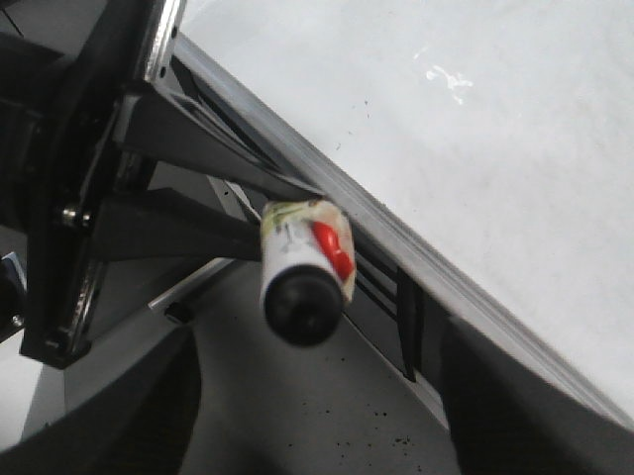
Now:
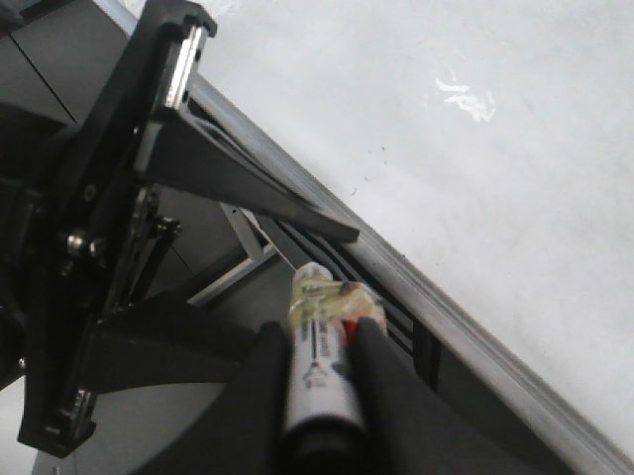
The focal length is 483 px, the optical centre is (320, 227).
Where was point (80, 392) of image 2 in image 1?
[79, 304]
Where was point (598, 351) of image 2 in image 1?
[559, 280]
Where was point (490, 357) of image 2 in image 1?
[462, 293]
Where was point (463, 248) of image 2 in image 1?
[438, 194]
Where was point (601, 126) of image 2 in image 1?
[565, 69]
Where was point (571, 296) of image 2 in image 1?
[535, 231]
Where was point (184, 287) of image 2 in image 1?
[177, 270]
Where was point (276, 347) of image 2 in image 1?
on the gripper
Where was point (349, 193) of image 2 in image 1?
[334, 148]
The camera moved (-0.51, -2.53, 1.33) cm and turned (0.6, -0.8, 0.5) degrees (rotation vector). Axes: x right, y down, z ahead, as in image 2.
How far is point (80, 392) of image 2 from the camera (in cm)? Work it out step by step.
Match in image 1: (79, 304)
Lens distortion: small
Corrected for the turn = (79, 304) rotated by (-0.6, 0.8, -0.5) degrees = (88, 311)
Parallax in y = 311 - 392 = -81 px
Pixels from centre = 311 - 227 = 84 px
Depth = (focal length × move down - pixels from centre × move ahead) / parallax = (483 × (-2.53) - 84 × 1.33) / (-81) = (-1221.99 - 111.72) / (-81) = -1333.71 / (-81) = 16.5 cm
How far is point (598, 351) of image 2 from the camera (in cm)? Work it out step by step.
Match in image 1: (559, 280)
Lens distortion: small
Corrected for the turn = (559, 280) rotated by (-0.6, 0.8, -0.5) degrees = (568, 283)
Parallax in y = 283 - 351 = -68 px
Pixels from centre = 283 - 227 = 56 px
Depth = (focal length × move down - pixels from centre × move ahead) / parallax = (483 × (-2.53) - 56 × 1.33) / (-68) = (-1221.99 - 74.48) / (-68) = -1296.47 / (-68) = 19.1 cm
